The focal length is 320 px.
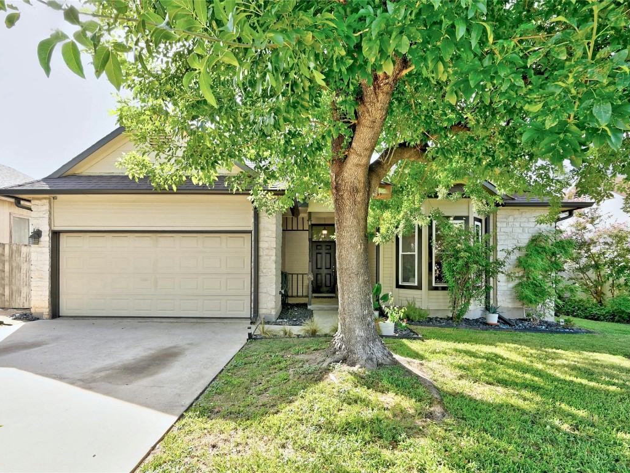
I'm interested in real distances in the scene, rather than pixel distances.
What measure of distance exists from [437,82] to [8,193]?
9332mm

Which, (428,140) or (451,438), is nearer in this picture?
(451,438)

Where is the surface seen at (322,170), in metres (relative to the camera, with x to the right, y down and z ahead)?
(0.13, -1.18, 5.66)

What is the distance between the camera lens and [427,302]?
328 inches

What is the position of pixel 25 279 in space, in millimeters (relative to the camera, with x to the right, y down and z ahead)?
(-7693, 1139, 8510)

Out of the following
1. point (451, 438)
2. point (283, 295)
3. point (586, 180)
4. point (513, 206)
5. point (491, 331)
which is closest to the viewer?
point (451, 438)

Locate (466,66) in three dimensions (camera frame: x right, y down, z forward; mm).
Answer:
(983, -1096, 2044)

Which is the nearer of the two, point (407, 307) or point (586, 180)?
point (586, 180)

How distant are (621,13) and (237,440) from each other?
4.04 meters

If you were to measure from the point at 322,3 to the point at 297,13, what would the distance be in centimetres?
80

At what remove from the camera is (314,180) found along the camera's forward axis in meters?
5.60

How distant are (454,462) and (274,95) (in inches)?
135

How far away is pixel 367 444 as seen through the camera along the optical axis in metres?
2.64

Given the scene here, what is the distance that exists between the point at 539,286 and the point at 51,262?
12.2 meters

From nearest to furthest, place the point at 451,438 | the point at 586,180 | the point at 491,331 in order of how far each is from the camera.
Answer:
the point at 451,438, the point at 586,180, the point at 491,331

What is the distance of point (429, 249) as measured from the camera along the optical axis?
8.35 metres

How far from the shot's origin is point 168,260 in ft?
26.4

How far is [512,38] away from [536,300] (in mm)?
7606

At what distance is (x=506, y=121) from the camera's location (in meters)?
4.01

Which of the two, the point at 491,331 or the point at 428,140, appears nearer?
the point at 428,140

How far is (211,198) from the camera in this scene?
25.5 ft

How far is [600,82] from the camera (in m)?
1.75

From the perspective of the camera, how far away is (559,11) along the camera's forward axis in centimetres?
252
